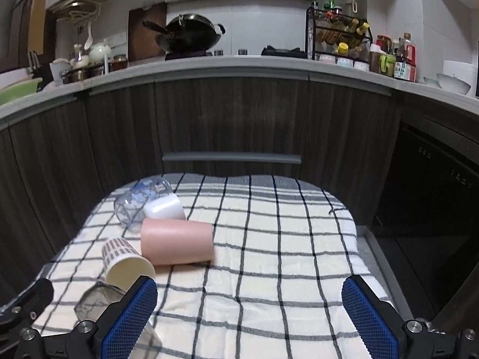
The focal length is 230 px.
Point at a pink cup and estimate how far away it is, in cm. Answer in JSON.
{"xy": [169, 241], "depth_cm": 31.3}
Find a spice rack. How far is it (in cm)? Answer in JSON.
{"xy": [311, 29], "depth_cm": 89.9}
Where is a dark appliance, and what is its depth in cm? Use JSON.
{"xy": [447, 192], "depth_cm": 49.8}
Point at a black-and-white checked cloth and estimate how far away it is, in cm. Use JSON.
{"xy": [263, 356], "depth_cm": 22.7}
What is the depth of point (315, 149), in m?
0.887
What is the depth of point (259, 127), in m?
0.852
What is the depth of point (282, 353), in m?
0.231
